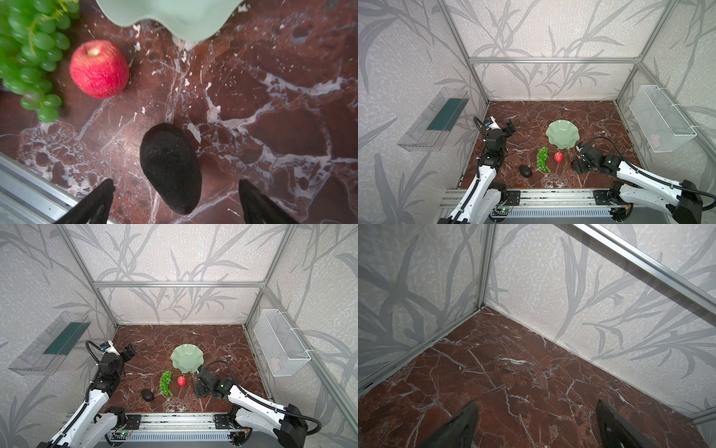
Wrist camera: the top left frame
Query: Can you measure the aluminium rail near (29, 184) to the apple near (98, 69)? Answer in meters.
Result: 0.213
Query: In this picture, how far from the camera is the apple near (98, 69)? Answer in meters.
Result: 0.124
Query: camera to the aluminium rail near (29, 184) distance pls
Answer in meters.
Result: 0.190
